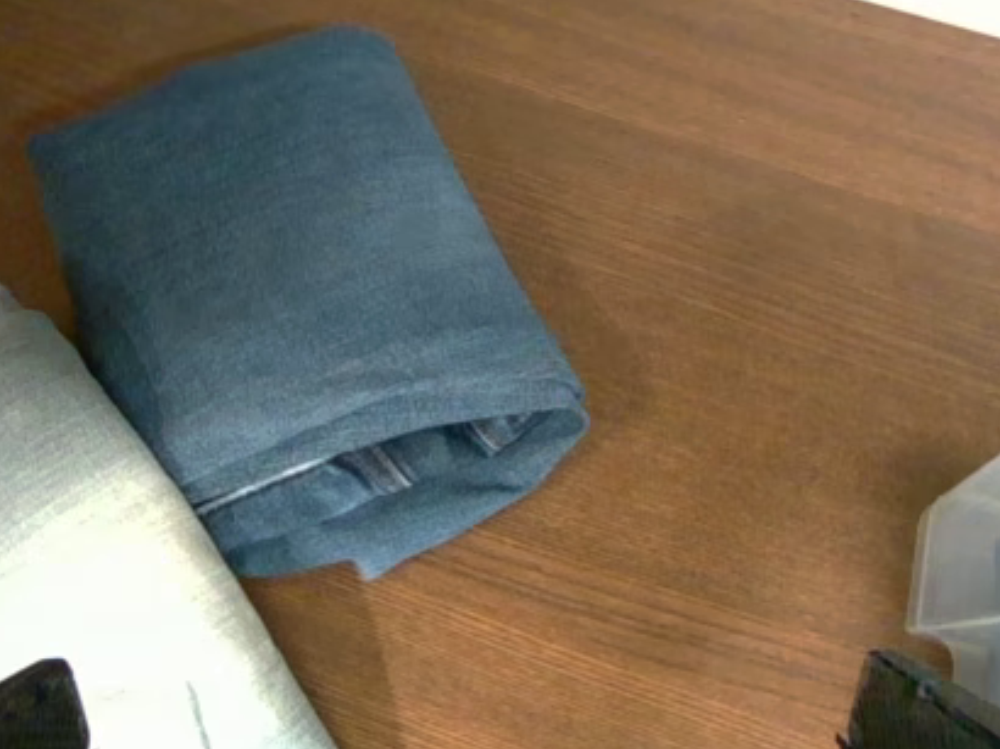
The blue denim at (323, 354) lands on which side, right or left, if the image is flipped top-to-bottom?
Left

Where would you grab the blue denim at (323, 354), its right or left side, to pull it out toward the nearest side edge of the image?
Left

